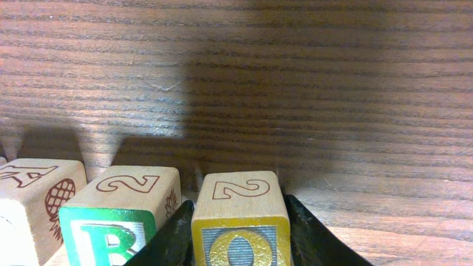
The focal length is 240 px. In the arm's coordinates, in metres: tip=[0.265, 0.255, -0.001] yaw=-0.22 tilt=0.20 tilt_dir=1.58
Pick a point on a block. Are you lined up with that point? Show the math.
Block: at (240, 219)
Going straight down, the gripper lands at: (233, 220)
Error right in the picture ≈ 0.003 m
Error up in the picture ≈ 0.014 m
Picture right, in the arm's axes = (cos(yaw), sin(yaw)) = (cos(-0.22), sin(-0.22)) = (0.976, -0.218)
Picture up, in the arm's axes = (-sin(yaw), cos(yaw)) = (0.218, 0.976)
Move = error right × picture right + error up × picture up = 0.003 × (0.976, -0.218) + 0.014 × (0.218, 0.976) = (0.006, 0.013) m
Target = tip + move = (0.265, 0.255) + (0.006, 0.013) = (0.271, 0.268) m
Distance to move = √(0.006² + 0.013²) = 0.014 m
Lined up (within 0.02 m)? 0.014 < 0.02, so yes
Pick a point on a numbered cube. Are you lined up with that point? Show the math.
Numbered cube: at (114, 215)
Going straight down, the gripper lands at: (233, 220)
Error right in the picture ≈ -0.035 m
Error up in the picture ≈ 0.015 m
Picture right, in the arm's axes = (cos(yaw), sin(yaw)) = (cos(-0.22), sin(-0.22)) = (0.976, -0.218)
Picture up, in the arm's axes = (-sin(yaw), cos(yaw)) = (0.218, 0.976)
Move = error right × picture right + error up × picture up = -0.035 × (0.976, -0.218) + 0.015 × (0.218, 0.976) = (-0.031, 0.022) m
Target = tip + move = (0.265, 0.255) + (-0.031, 0.022) = (0.234, 0.277) m
Distance to move = √((-0.031)² + 0.022²) = 0.038 m
Lined up (within 0.02 m)? 0.038 ≥ 0.02, so no
